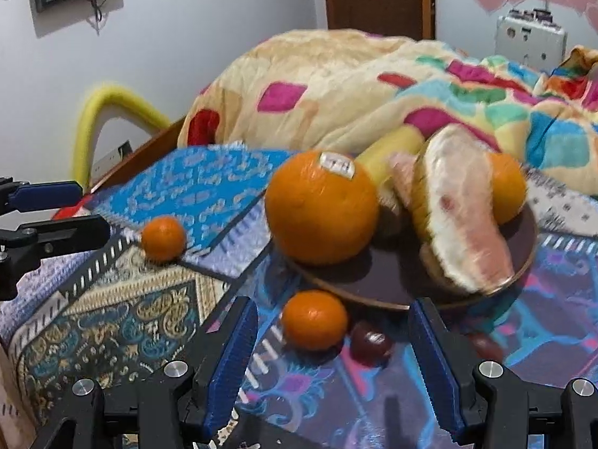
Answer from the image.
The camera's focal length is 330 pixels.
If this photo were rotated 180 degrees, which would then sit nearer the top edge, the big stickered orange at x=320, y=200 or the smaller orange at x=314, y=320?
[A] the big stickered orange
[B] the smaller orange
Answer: [B]
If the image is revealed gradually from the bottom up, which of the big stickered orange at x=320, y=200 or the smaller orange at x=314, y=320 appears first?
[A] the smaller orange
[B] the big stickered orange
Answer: [A]
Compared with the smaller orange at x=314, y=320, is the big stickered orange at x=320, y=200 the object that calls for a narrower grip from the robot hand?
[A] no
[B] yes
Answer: [A]
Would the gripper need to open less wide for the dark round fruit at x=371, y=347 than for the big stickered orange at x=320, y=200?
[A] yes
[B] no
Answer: [A]
